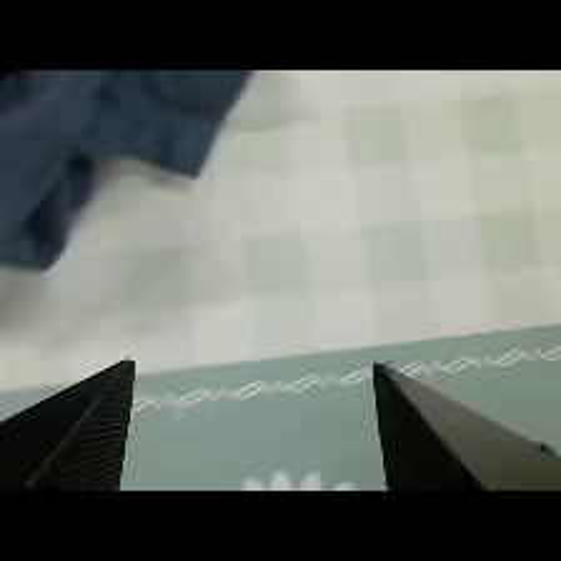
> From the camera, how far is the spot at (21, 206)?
Estimated at 31.0 centimetres.
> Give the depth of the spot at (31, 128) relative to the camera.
Its depth is about 29.7 centimetres.
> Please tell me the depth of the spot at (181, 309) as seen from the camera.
Estimated at 37.0 centimetres.
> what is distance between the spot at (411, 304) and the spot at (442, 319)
Straight line: 2.2 centimetres.
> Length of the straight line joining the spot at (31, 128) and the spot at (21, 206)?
That's roughly 4.0 centimetres.
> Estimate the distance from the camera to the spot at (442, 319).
That's 38.7 centimetres.
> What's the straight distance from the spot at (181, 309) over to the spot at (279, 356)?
Just about 6.7 centimetres.
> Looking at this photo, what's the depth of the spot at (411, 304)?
Maybe 38.5 centimetres.
